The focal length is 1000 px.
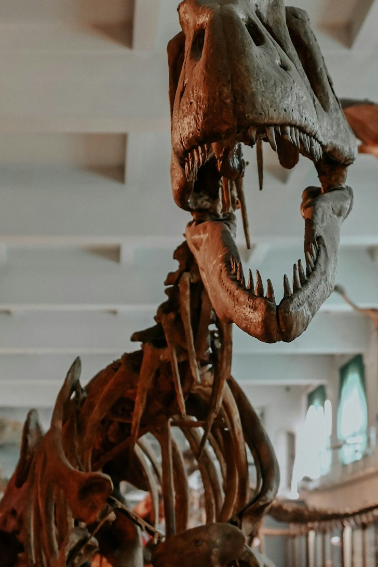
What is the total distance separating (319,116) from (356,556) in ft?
65.8

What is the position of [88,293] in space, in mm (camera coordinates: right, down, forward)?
(-1502, 148, 14898)

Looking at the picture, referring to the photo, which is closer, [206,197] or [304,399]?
[206,197]

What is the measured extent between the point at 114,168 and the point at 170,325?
8569 mm

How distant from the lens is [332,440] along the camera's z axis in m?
24.8

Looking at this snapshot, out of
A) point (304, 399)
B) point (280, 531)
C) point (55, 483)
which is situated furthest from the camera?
point (304, 399)

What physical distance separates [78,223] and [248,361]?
1241cm

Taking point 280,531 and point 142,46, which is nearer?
point 142,46

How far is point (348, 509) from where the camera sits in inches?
600

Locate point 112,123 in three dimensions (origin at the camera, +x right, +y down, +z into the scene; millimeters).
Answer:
(-641, -1352, 8415)

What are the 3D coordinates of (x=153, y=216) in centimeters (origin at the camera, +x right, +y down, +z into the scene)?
(-40, -78, 1151)

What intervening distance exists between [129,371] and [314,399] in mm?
24491

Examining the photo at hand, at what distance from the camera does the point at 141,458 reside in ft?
13.8

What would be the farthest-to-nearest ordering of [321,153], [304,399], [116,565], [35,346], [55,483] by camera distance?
[304,399] → [35,346] → [116,565] → [55,483] → [321,153]

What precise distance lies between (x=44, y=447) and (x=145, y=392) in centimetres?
77

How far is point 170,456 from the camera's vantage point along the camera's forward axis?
132 inches

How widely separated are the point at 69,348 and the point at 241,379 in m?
5.89

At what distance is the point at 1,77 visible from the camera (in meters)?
8.07

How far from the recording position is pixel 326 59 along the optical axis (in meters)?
8.26

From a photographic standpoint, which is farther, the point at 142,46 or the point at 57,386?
the point at 57,386

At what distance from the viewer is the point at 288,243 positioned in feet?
47.5

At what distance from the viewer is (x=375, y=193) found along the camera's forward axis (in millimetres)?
11844

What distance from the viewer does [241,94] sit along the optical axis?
2.22 metres
